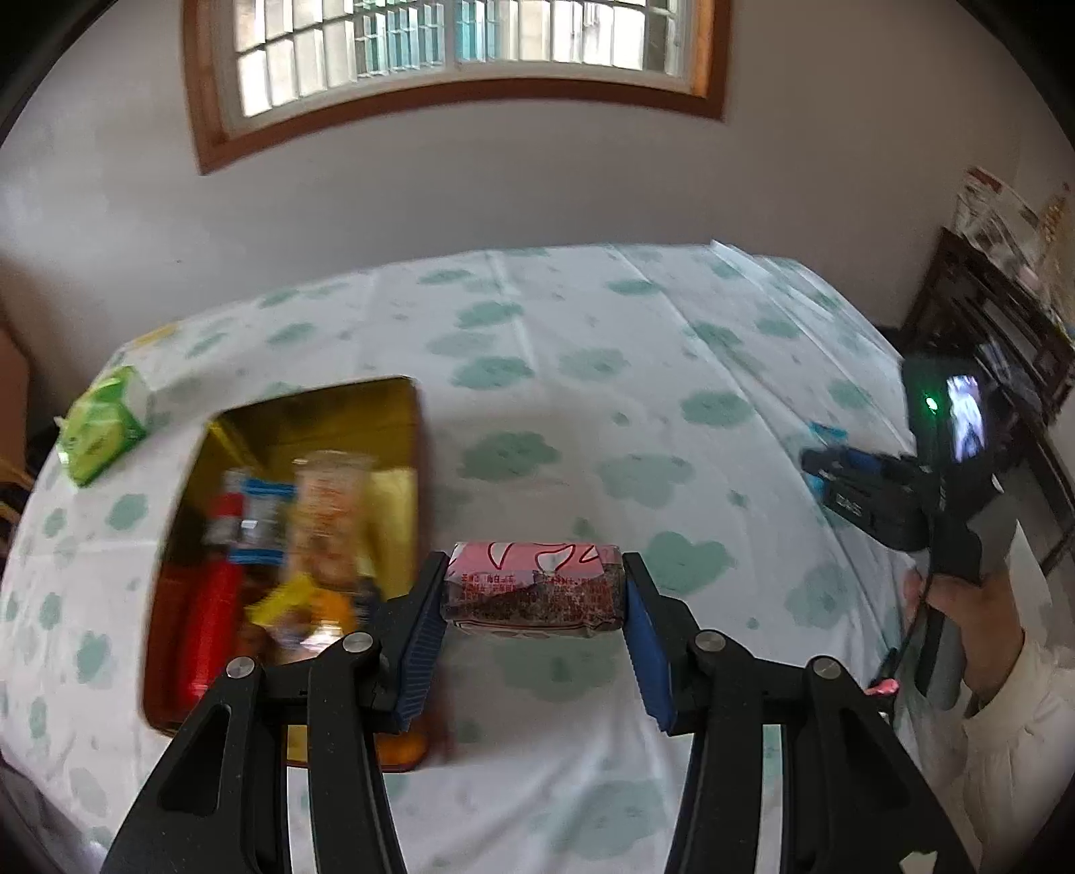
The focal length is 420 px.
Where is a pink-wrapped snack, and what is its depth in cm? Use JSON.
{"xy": [528, 589], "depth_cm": 10.0}
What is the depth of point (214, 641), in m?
0.156
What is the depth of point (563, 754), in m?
0.166
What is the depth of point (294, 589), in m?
0.182
